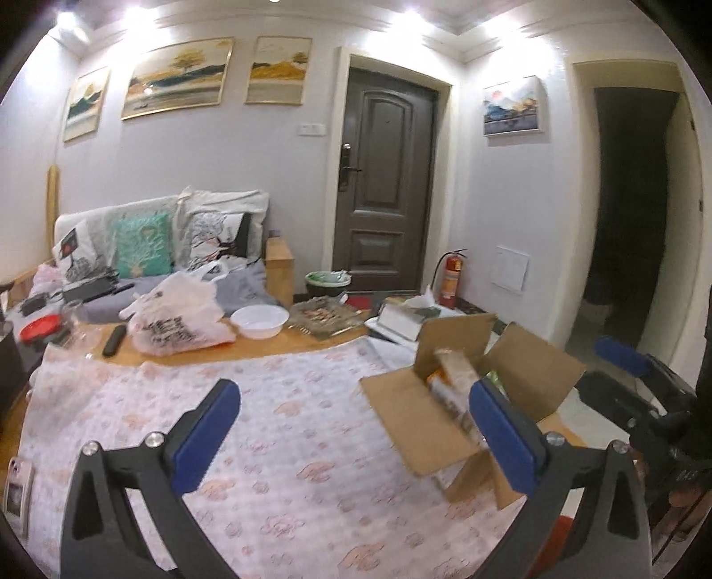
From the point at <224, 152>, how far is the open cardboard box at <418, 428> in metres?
1.87
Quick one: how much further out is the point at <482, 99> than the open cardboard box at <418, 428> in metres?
1.33
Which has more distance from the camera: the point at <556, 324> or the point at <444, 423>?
point at <556, 324>
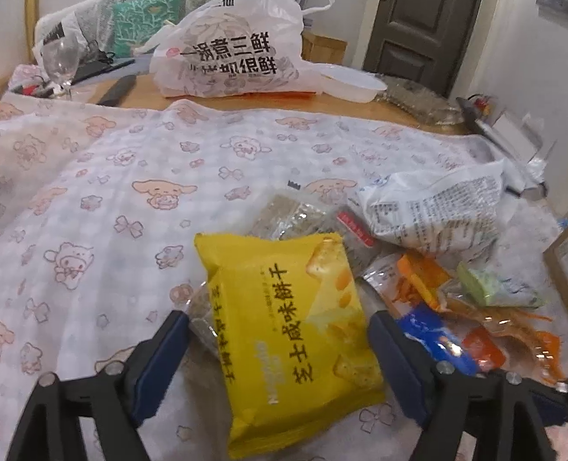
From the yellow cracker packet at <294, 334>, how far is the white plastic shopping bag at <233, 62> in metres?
0.31
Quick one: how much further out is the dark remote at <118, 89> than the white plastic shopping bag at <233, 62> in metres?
0.06
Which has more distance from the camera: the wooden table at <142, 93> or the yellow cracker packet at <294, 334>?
wooden table
